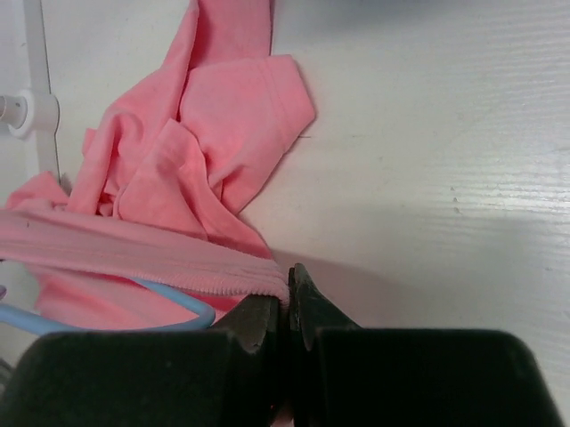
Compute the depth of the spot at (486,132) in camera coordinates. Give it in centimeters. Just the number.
16.5
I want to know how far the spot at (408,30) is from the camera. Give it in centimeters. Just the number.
18.7
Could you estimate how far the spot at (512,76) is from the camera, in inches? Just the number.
6.3
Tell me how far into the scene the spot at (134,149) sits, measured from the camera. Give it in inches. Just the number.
10.5
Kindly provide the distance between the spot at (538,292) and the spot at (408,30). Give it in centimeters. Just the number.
14.5
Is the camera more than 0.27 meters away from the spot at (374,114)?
No.
